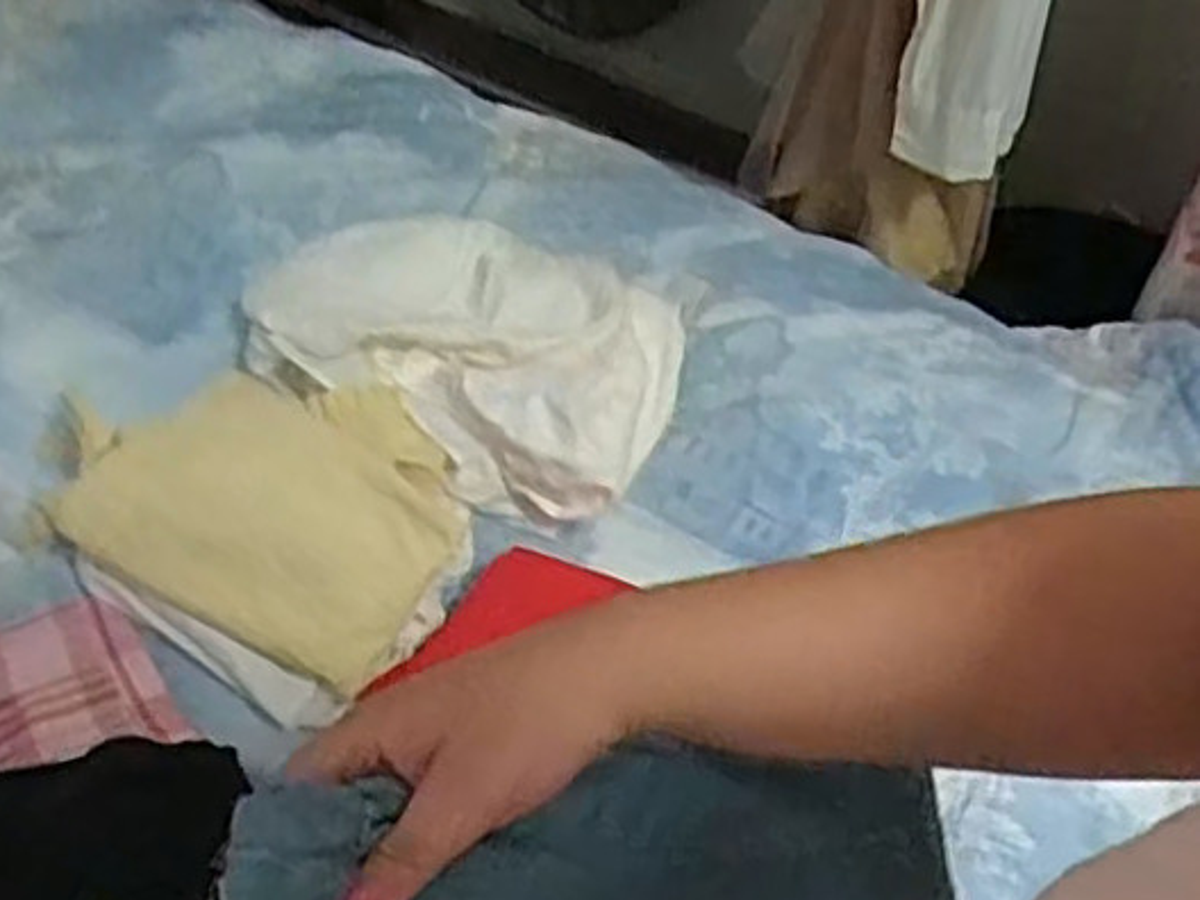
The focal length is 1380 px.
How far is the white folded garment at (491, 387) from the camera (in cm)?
103.7
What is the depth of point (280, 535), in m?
0.913
